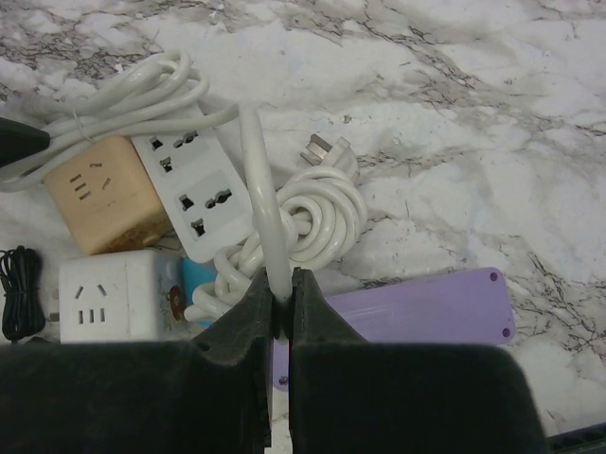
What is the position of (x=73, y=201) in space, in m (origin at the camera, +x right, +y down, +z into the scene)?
(-0.140, -0.017, 0.221)

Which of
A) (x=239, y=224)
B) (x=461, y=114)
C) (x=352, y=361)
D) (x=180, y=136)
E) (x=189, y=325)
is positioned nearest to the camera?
(x=352, y=361)

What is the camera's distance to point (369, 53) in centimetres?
29.3

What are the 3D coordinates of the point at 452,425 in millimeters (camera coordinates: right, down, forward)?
(15, 20, 38)

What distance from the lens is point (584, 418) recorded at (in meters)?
0.258

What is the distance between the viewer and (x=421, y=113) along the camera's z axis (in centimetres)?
28.6

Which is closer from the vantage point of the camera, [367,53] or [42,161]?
[42,161]

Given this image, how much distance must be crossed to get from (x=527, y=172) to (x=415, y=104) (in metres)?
0.100

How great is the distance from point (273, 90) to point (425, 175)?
135 millimetres

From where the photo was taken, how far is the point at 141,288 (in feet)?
0.709

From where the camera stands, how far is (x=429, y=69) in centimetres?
29.1

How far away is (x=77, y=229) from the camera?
220 millimetres

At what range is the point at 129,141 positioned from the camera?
23.2 cm

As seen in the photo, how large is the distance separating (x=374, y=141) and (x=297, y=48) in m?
0.097

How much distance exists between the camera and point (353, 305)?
0.264 metres

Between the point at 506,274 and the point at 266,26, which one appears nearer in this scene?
the point at 506,274

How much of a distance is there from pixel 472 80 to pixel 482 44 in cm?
3.2
